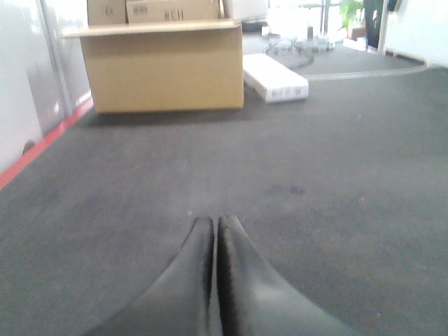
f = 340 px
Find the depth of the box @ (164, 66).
about 99.7 centimetres
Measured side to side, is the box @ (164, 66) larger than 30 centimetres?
nope
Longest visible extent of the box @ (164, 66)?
about 44.6 centimetres
